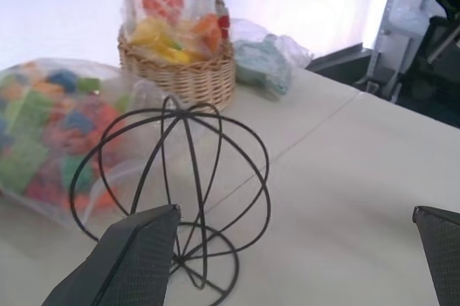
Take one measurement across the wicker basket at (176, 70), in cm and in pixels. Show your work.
Real size ≈ 19.3 cm
Endpoints: (121, 66), (234, 75)
Apparent size = √((234 - 121)² + (75 - 66)²) = 113 px
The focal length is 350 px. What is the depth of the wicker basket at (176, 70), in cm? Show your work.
Depth = focal length · real size / apparent size = 350 · 19.3 / 113 = 59.8 cm
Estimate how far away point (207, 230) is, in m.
0.42
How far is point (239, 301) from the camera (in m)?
0.35
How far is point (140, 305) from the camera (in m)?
0.07
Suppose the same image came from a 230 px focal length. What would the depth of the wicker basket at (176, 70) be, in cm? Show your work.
Depth = focal length · real size / apparent size = 230 · 19.3 / 113 = 39.3 cm
